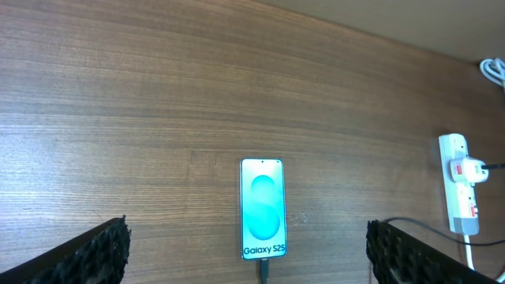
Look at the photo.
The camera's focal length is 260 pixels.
In the real world, how wide is the phone at (x=262, y=170)?
Options: 6.9 centimeters | 3.9 centimeters
Answer:
6.9 centimeters
length the phone at (x=262, y=170) please
Options: 4.1 centimeters | 2.2 centimeters | 14.4 centimeters | 7.7 centimeters
Answer:
14.4 centimeters
What's the depth to the phone at (x=262, y=170)?
Options: 39.4 centimeters | 155.3 centimeters | 308.4 centimeters | 78.3 centimeters
Answer:
39.4 centimeters
